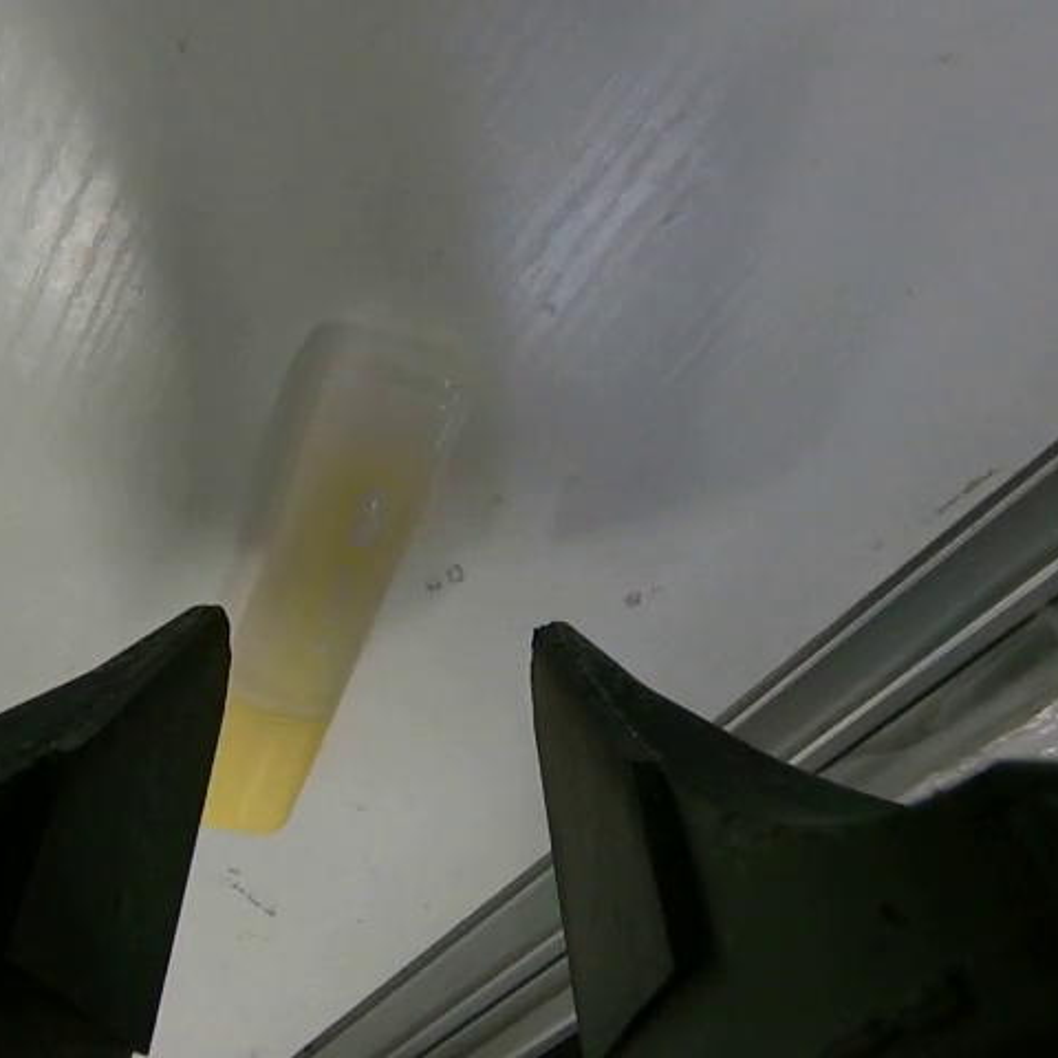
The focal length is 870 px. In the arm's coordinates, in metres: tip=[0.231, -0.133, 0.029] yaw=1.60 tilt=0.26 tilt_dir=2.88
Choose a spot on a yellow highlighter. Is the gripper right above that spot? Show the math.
Yellow highlighter: at (325, 574)
Where the gripper would land: (372, 586)
Offset right in the image ≈ -0.009 m
Offset up in the image ≈ 0.003 m
Image right, in the arm's axes = (cos(yaw), sin(yaw)) = (cos(1.60), sin(1.60)) = (-0.029, 1.000)
Image up, in the arm's axes = (-sin(yaw), cos(yaw)) = (-1.000, -0.029)
Move = offset right · image right + offset up · image up = -0.009 · (-0.029, 1.000) + 0.003 · (-1.000, -0.029) = (-0.003, -0.009) m
Target = tip + move = (0.231, -0.133) + (-0.003, -0.009) = (0.228, -0.142) m
Distance to move = √((-0.003)² + (-0.009)²) = 0.009 m
Lined up (within 0.02 m)? 0.009 < 0.02, so yes
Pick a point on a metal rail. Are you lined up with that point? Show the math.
Metal rail: at (851, 664)
Where the gripper would land: (372, 586)
Offset right in the image ≈ 0.111 m
Offset up in the image ≈ -0.041 m
Image right, in the arm's axes = (cos(yaw), sin(yaw)) = (cos(1.60), sin(1.60)) = (-0.029, 1.000)
Image up, in the arm's axes = (-sin(yaw), cos(yaw)) = (-1.000, -0.029)
Move = offset right · image right + offset up · image up = 0.111 · (-0.029, 1.000) + (-0.041) · (-1.000, -0.029) = (0.038, 0.112) m
Target = tip + move = (0.231, -0.133) + (0.038, 0.112) = (0.269, -0.021) m
Distance to move = √(0.038² + 0.112²) = 0.118 m
Lined up (within 0.02 m)? 0.118 ≥ 0.02, so no
